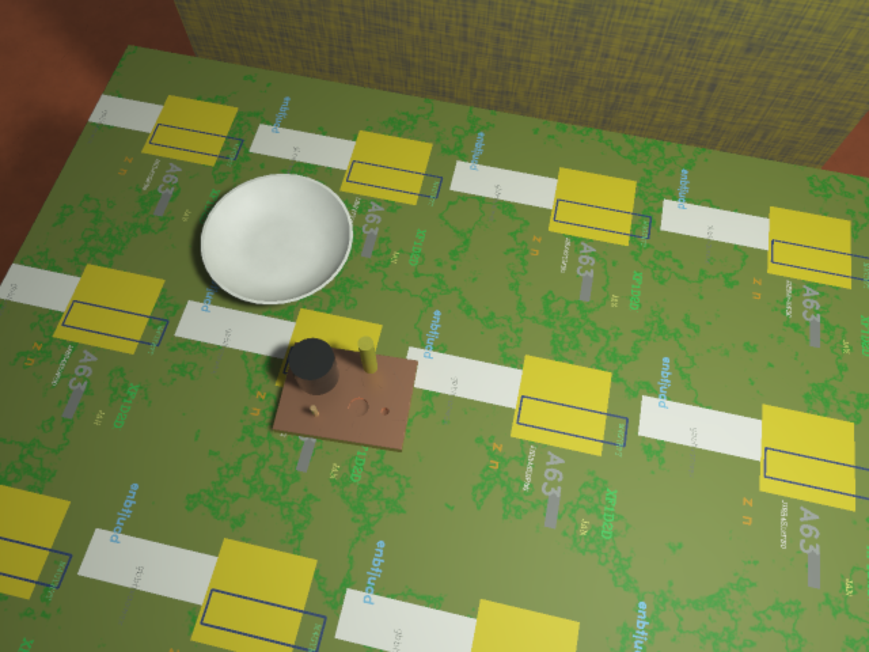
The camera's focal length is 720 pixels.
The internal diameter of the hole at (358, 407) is 0.7 inches.
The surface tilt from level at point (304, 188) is 48°.
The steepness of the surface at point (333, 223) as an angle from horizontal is 37°.
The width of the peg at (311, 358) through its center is 1.6 inches.
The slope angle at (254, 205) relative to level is 34°.
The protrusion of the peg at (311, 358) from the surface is 1.7 inches.
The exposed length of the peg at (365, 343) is 2.3 inches.
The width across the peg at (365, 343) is 0.6 inches.
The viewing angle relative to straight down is 24°.
